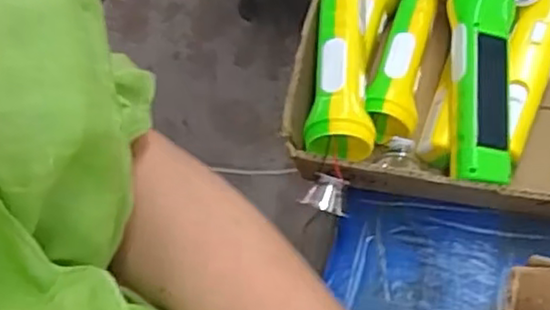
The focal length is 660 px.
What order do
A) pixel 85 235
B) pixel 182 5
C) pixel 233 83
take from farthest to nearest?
pixel 182 5 → pixel 233 83 → pixel 85 235

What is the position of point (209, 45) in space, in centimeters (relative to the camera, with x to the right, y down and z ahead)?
(-16.6, -28.1, 171.6)

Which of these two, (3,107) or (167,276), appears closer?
(3,107)

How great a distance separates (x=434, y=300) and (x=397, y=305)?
0.090ft

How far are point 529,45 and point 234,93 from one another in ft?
3.725

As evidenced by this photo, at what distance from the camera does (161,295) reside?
32.2 centimetres

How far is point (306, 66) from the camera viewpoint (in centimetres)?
52.3

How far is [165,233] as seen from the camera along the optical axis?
1.049ft

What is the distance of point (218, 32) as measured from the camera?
173.0 cm

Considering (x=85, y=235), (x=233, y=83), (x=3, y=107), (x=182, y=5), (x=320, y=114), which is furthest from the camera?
(x=182, y=5)

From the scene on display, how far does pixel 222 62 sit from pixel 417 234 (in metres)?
1.221

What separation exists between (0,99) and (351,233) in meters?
0.353

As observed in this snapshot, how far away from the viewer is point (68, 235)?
0.273 m

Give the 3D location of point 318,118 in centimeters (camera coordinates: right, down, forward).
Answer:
(3.2, -2.7, 48.3)

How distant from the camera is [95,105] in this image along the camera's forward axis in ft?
0.811

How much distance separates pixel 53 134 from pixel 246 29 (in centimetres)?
149.7

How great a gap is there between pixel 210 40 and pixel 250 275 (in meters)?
1.475

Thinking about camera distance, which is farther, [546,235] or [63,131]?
[546,235]

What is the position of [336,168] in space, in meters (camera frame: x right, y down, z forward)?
(0.046, 0.010, 0.493)

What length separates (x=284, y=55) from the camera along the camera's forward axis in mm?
1642

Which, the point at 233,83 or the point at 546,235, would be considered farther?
the point at 233,83

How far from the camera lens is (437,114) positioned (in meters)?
0.528

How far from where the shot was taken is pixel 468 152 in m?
0.477
